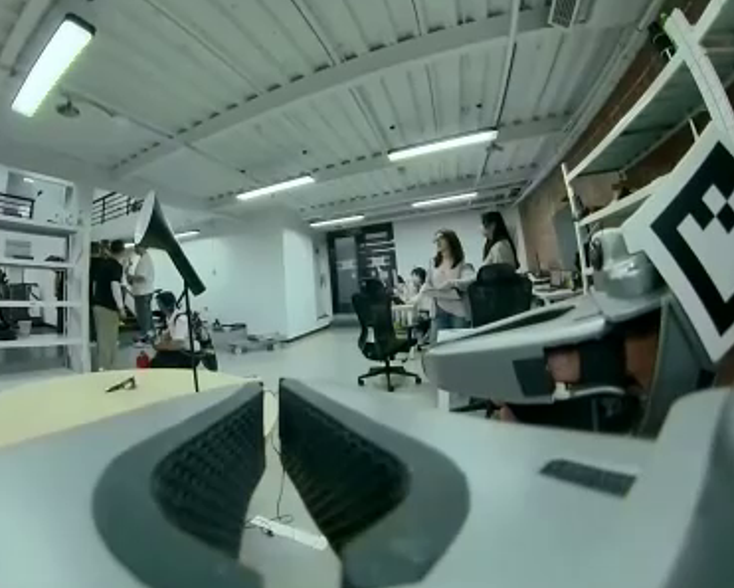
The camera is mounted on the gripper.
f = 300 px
Prompt: Nearer to camera: pixel x=147, y=131, or pixel x=408, y=232?
Response: pixel x=147, y=131

Prompt: What's the as-the-crow-flies distance from pixel x=408, y=232 to pixel x=420, y=246?
Response: 1.2 ft

Prompt: Tell me how far into the scene pixel x=420, y=246 sits, measured from the camera.
Response: 19.7 ft

